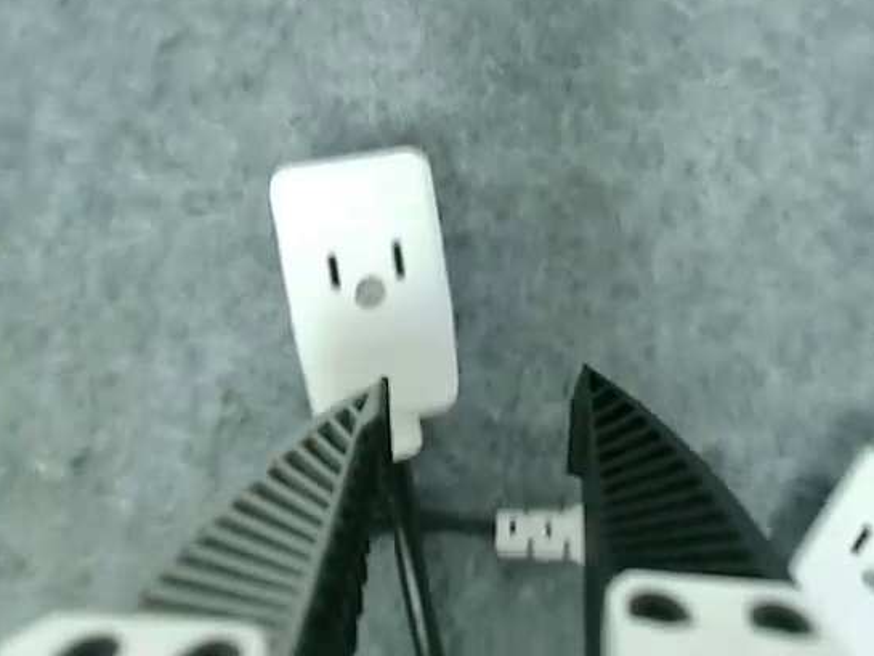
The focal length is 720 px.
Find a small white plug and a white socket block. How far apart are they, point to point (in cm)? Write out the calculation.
Small white plug: pixel (538, 533), depth ≈ 15.1 cm
White socket block: pixel (364, 279), depth ≈ 13.1 cm
Difference in the image plane ≈ 6.3 cm
Depth difference = 15.1 − 13.1 = 2.0 cm
Straight-line distance = √(difference in the image plane² + depth difference²) = √(6.3² + 2.0²) = 6.6 cm
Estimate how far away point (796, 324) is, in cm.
17.2
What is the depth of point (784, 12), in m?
0.18
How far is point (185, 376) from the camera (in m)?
0.14
